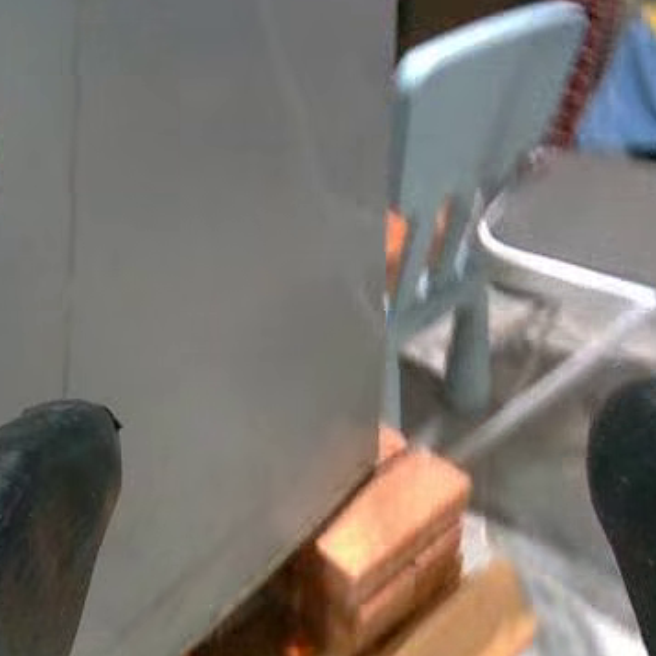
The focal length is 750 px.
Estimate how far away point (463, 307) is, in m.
1.162
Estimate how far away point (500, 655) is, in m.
0.917
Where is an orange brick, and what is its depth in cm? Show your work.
Pixel: (418, 495)
Endpoints: (318, 581), (452, 464)
Apparent span = √((452 − 318)² + (581 − 464)²) = 178 px
Real span ≈ 21.6 cm
Depth = focal length × real span ÷ apparent span = 750 × 21.6 ÷ 178 = 91.0 cm
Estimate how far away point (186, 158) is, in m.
0.473
